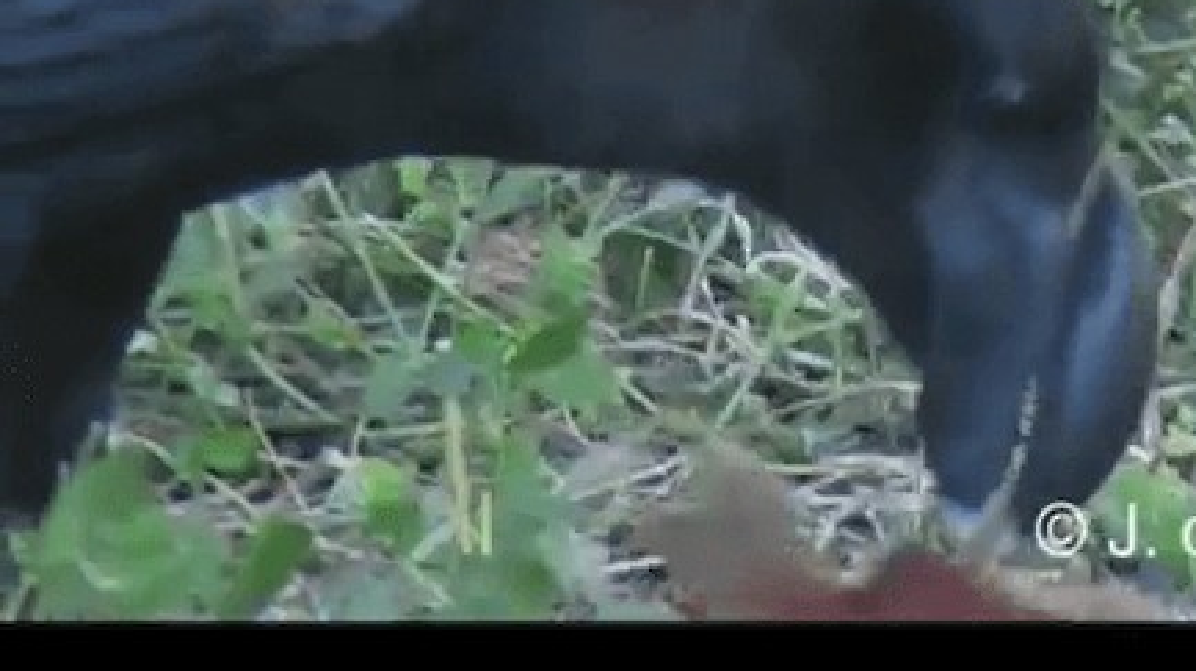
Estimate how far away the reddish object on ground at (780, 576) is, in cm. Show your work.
Edges: (676, 599), (1158, 605)
Physical span ≈ 8.4 cm
Span in pixels = √((1158 - 676)² + (605 - 599)²) = 482 px
Focal length ≈ 21180 px
Depth = focal length · physical span / span in pixels = 21180 · 8.4 / 482 = 369.1 cm
